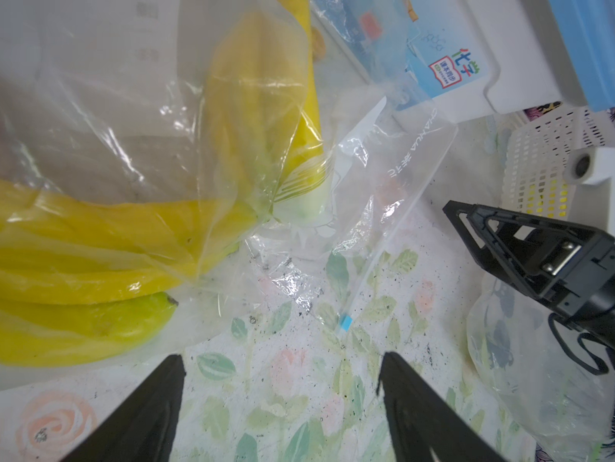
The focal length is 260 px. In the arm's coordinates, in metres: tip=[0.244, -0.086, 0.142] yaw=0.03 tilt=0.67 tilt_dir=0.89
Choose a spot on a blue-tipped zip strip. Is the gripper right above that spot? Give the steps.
Blue-tipped zip strip: pixel (404, 211)
Where the gripper would land: (210, 292)
Error right in the image ≈ 0.251 m
Error up in the image ≈ 0.069 m
Image right, in the arm's axes = (cos(yaw), sin(yaw)) = (cos(0.03), sin(0.03)) = (1.000, 0.030)
Image up, in the arm's axes = (-sin(yaw), cos(yaw)) = (-0.030, 1.000)
Move = error right · image right + error up · image up = 0.251 · (1.000, 0.030) + 0.069 · (-0.030, 1.000) = (0.249, 0.077) m
New position = tip + move = (0.244, -0.086) + (0.249, 0.077) = (0.493, -0.009) m
Length of the move = √(0.249² + 0.077²) = 0.261 m
Lined up (within 0.02 m)? 0.261 ≥ 0.02, so no
